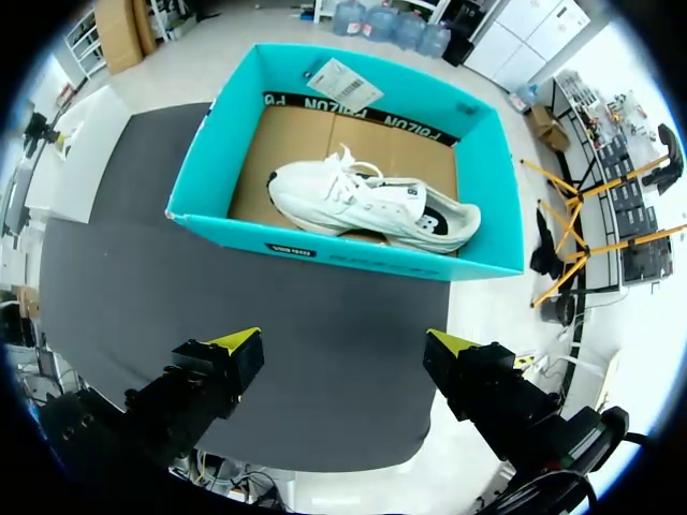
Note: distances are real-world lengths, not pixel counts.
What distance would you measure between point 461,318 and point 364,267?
1.15 m

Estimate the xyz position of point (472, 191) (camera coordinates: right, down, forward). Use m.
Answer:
(0.221, -0.107, 0.340)

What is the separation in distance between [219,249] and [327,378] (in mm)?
259

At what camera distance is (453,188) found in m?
0.39

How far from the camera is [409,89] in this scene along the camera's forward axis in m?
0.28

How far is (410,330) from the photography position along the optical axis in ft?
1.13

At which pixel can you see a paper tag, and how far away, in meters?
(341, 83), 0.293 meters

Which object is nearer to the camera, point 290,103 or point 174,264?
point 174,264

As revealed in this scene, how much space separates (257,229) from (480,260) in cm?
31.1

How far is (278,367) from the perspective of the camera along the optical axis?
302 mm

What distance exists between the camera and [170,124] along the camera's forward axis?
325 mm

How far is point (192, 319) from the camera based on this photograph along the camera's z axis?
0.29 m

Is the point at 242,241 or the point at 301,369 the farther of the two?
the point at 301,369

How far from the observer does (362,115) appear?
1.212ft

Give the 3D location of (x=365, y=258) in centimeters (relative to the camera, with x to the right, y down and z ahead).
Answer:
(2.2, 0.5, 24.6)

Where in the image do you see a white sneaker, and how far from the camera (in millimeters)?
[370, 204], 251 millimeters

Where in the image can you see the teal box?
(322, 252)

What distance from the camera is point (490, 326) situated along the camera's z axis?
1.22 meters

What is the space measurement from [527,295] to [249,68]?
1.98 metres
